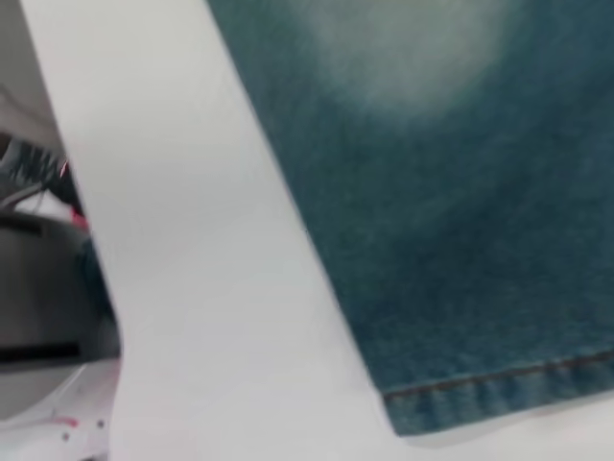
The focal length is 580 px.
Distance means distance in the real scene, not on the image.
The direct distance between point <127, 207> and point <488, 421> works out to 7.1in.
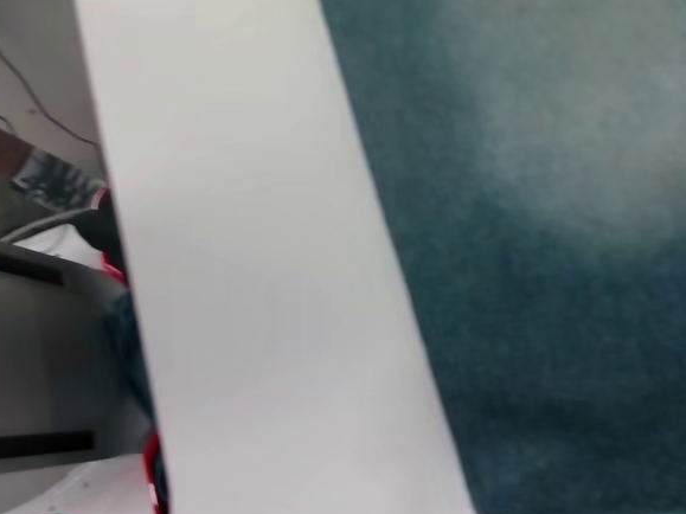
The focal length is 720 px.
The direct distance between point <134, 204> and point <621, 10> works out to 6.8in.
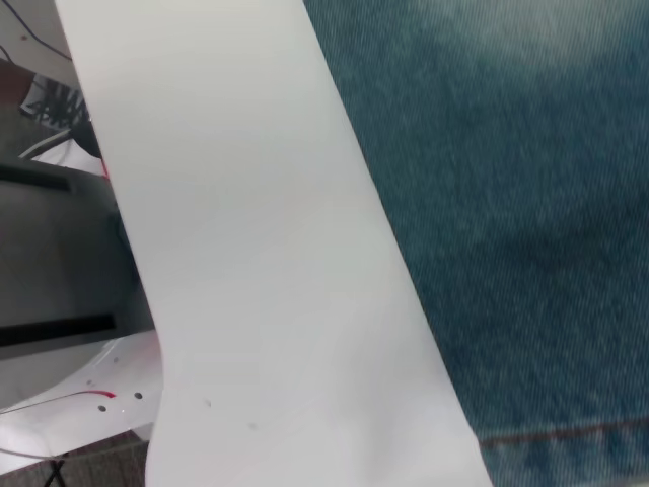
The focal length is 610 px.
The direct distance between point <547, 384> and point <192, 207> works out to 5.3in.
